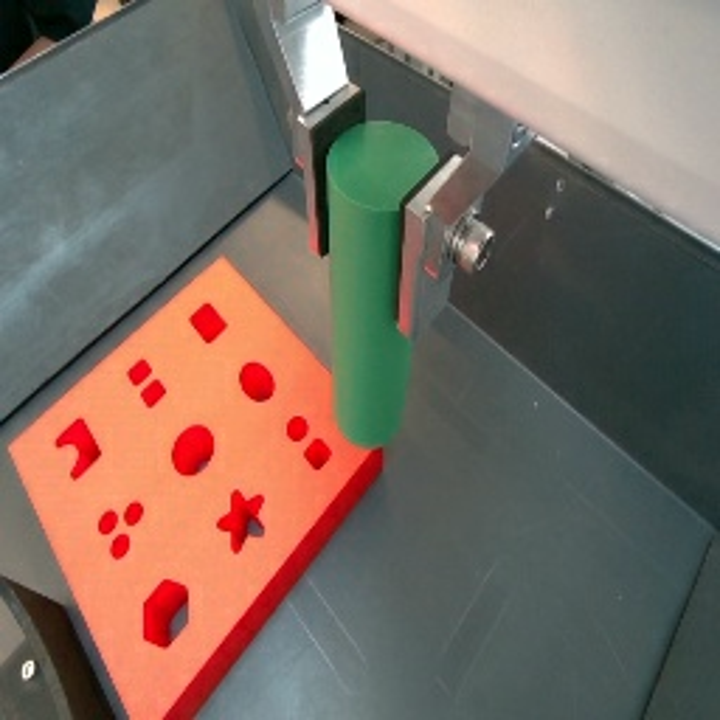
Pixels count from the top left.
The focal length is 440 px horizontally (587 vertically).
Find which of the block at (x=184, y=479) and the peg at (x=367, y=352) lies farther from the camera.
the block

For point (x=21, y=572) and point (x=400, y=344), whose distance to the camera is larger?
point (x=21, y=572)

Find the distance between the block at (x=184, y=479) and point (x=504, y=493).
27.1 centimeters

